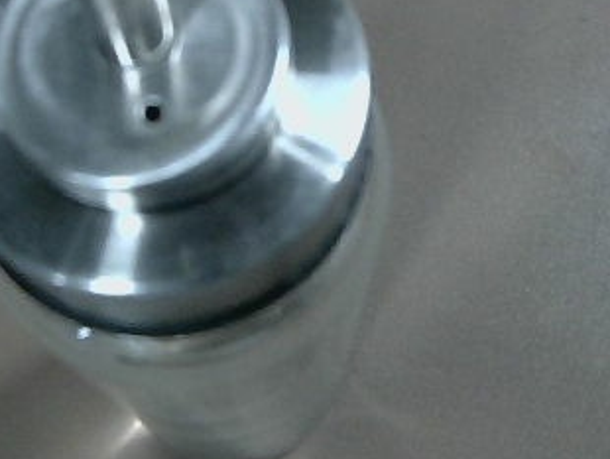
Measured from the camera, the surface at x=404, y=446 is 25.1 cm away.
The surface at x=36, y=166 appears at a camera distance of 9.4 cm.
Measured in 3D, the distance from the surface at x=276, y=326 to the surface at x=105, y=8 is 4.7 cm.
The camera is separated from the surface at x=429, y=32 by 28.8 cm.
The depth of the surface at x=105, y=8 is 8.5 cm.
Looking at the surface at x=445, y=174 and the surface at x=276, y=326, the one further back is the surface at x=445, y=174.
Between the surface at x=445, y=174 and the surface at x=583, y=247, the distance is 4.4 cm.
The Euclidean distance from the surface at x=404, y=446 to the surface at x=429, y=32 measures 12.6 cm.
